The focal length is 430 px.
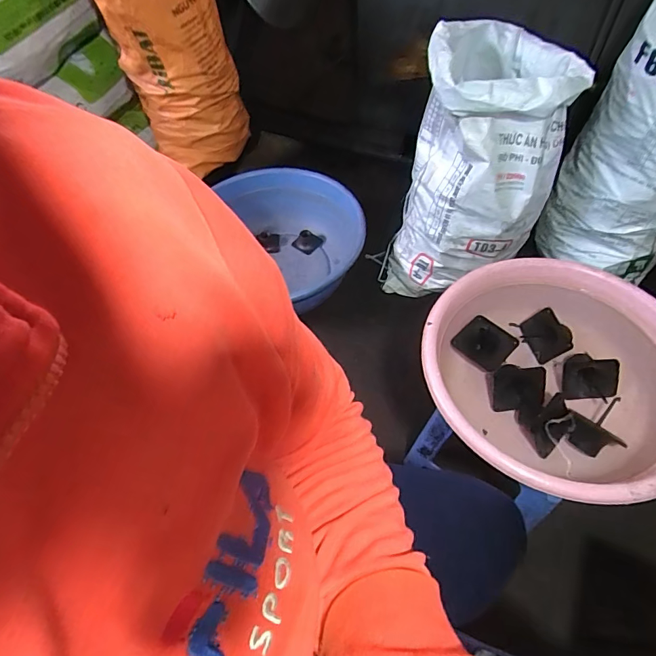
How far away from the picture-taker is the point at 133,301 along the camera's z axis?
15.6 cm

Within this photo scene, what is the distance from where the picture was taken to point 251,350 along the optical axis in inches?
7.86

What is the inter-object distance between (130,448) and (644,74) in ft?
4.644

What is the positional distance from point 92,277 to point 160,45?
4.915 feet

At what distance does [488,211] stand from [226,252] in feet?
3.745

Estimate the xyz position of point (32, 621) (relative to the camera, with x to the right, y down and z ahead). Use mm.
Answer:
(-82, 81, 119)

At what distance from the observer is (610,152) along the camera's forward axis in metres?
1.187

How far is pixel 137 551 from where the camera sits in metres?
0.151

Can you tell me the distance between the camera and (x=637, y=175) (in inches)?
45.20

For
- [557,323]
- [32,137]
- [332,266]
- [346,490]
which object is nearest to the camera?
[32,137]

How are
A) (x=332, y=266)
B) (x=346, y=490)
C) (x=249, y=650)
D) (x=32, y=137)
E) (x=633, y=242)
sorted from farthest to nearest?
(x=332, y=266) > (x=633, y=242) > (x=346, y=490) > (x=249, y=650) > (x=32, y=137)

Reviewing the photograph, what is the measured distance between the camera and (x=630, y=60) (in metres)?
1.111

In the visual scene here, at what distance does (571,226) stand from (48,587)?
1.550 m

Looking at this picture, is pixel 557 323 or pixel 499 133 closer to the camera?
pixel 557 323

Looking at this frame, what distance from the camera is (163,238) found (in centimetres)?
16.6

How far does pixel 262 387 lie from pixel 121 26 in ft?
4.777

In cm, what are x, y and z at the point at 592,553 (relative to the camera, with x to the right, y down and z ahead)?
(59.7, 50.8, 97.3)

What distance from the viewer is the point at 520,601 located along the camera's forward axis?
1.008m

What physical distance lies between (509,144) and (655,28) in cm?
42.2

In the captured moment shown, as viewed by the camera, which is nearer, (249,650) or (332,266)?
(249,650)

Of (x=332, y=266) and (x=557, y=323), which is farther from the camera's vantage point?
(x=332, y=266)

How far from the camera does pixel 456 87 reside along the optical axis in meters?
1.000

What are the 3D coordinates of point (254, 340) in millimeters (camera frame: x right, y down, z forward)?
(-34, 6, 199)
